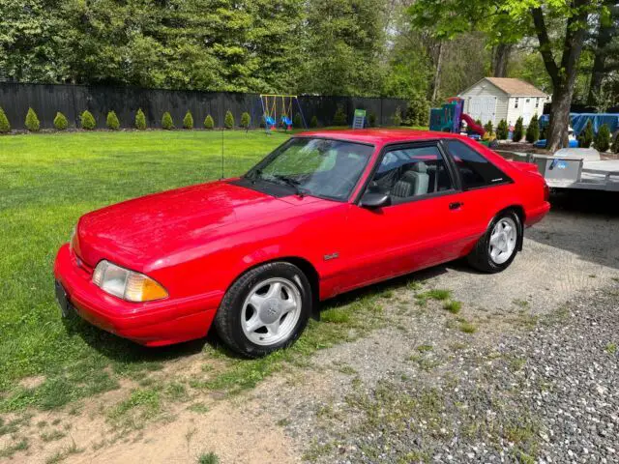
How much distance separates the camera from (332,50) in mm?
33000

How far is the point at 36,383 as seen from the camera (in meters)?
3.10

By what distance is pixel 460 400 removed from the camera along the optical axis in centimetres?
300

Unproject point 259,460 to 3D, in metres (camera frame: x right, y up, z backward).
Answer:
(-0.25, -1.13, -2.50)

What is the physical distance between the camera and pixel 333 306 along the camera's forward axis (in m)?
4.30

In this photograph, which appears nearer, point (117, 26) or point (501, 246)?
point (501, 246)

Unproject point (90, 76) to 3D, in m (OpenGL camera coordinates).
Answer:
(-12.05, 8.54, -27.91)

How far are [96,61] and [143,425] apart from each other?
28.1 meters

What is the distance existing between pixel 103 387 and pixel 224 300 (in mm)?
878

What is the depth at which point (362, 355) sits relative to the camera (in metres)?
3.54

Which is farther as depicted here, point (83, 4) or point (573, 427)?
point (83, 4)

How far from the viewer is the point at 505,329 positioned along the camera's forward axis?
13.0 ft

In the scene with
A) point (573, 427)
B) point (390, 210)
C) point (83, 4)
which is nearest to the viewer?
point (573, 427)

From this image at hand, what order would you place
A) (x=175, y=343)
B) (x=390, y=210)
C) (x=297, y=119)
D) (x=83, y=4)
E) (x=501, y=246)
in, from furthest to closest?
1. (x=297, y=119)
2. (x=83, y=4)
3. (x=501, y=246)
4. (x=390, y=210)
5. (x=175, y=343)

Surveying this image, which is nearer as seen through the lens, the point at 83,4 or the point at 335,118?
the point at 83,4

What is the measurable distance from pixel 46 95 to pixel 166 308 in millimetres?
25711

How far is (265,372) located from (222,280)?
659 mm

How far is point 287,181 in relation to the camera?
4262mm

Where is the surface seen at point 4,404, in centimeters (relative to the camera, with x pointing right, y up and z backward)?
(-173, -98, -287)

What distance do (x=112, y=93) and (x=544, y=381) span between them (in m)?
28.0

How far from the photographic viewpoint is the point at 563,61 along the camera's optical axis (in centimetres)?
1436

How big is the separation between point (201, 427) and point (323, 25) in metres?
34.0

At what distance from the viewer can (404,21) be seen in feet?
139
